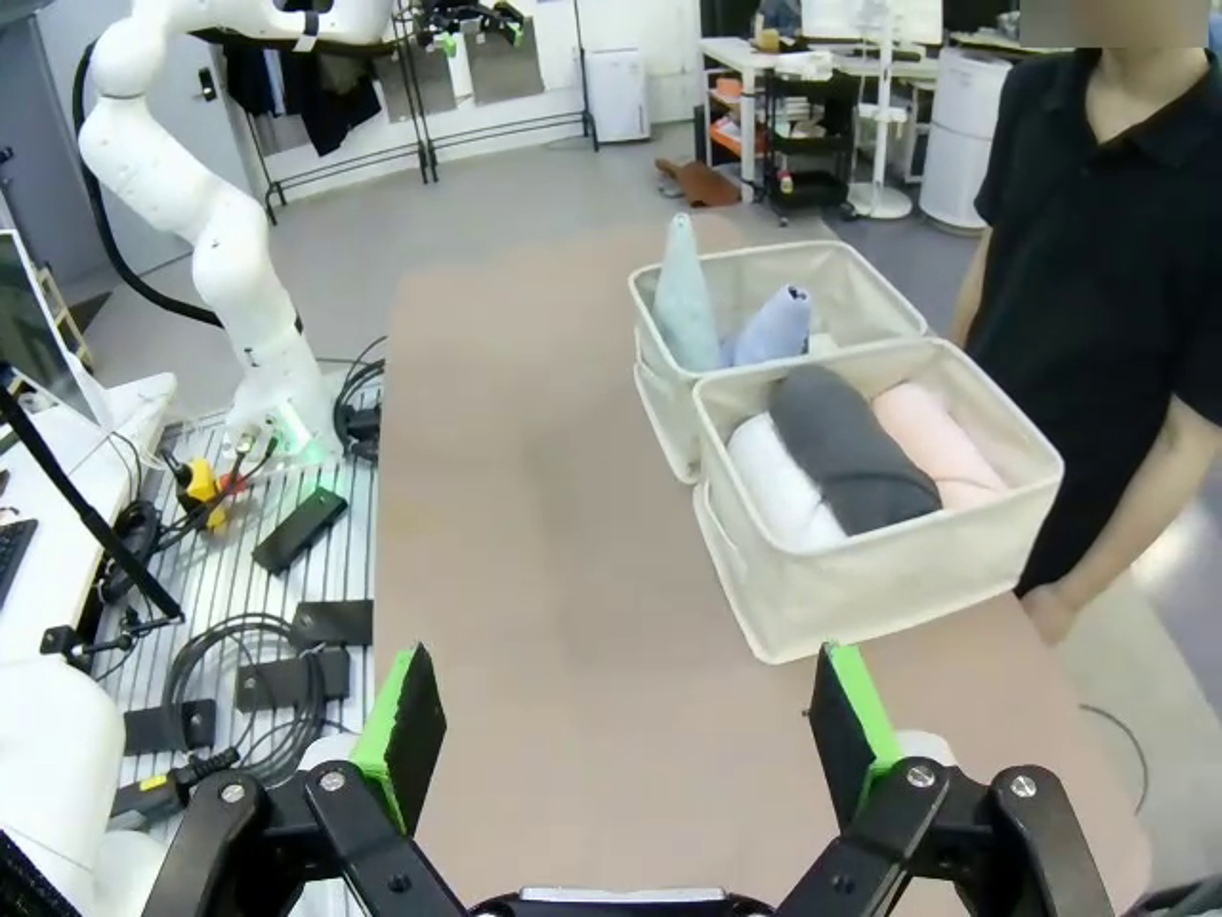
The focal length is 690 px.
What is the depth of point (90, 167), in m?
0.63
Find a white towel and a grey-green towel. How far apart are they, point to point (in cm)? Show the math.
White towel: pixel (787, 497), depth ≈ 59.8 cm
Grey-green towel: pixel (833, 438), depth ≈ 56.5 cm
Gap across the image ≈ 6.0 cm
Depth gap = 59.8 - 56.5 = 3.3 cm
Total distance = √(gap across the image² + depth gap²) = √(6.0² + 3.3²) = 6.8 cm
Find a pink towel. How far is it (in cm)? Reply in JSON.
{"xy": [909, 411], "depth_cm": 65.9}
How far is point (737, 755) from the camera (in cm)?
51.1
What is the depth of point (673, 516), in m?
0.69
